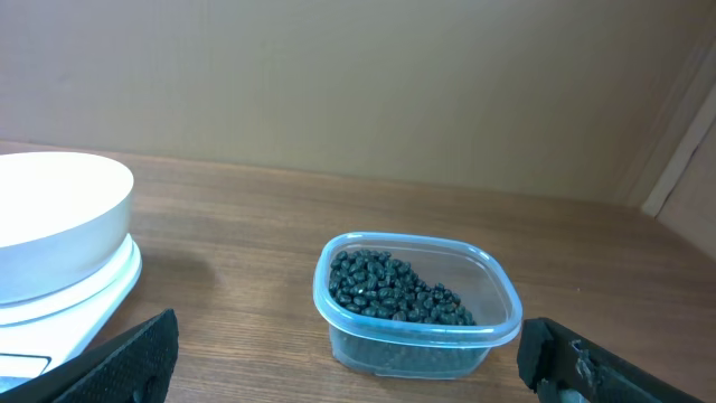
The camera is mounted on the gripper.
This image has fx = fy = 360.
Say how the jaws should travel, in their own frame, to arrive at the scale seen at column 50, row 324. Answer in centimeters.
left: 22.9 cm; down: 12.6 cm; forward: 13.4 cm
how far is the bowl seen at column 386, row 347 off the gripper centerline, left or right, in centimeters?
right: 2.2 cm
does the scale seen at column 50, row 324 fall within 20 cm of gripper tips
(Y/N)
N
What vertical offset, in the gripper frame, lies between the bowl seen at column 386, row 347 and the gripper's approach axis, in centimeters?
down: 13.3 cm
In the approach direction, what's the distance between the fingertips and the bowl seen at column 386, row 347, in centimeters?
approximately 12.2 cm
